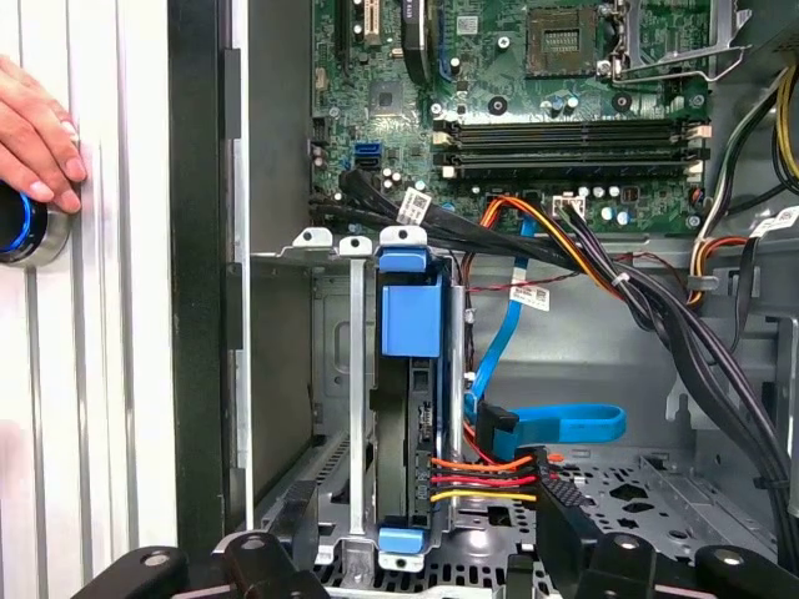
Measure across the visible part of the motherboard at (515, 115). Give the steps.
True size ≈ 24.3 cm
Endpoints: (314, 113), (707, 117)
Size in the image = √((707 - 314)² + (117 - 113)²) = 393 px
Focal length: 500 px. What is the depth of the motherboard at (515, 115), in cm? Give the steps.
Distance from the camera = focal length · true size / size in the image = 500 · 24.3 / 393 = 30.9 cm
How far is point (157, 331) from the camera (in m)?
0.370
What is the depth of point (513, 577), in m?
0.172
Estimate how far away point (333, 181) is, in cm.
32.4
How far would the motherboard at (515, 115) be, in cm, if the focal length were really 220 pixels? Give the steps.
Distance from the camera = focal length · true size / size in the image = 220 · 24.3 / 393 = 13.6 cm
